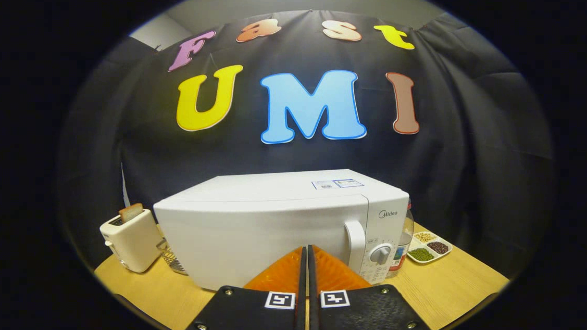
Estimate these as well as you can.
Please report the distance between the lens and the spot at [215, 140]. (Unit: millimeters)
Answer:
It's roughly 561 mm from the lens.
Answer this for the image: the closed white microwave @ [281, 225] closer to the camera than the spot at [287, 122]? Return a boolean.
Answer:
true
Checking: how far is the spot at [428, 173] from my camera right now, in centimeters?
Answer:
The camera is 54 cm from the spot at [428, 173].
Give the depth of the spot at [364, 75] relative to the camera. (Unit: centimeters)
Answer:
Depth: 53 cm.
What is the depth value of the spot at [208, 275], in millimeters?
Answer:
210 mm, roughly.
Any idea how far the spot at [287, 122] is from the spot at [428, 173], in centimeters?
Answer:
I'd say 60 cm.
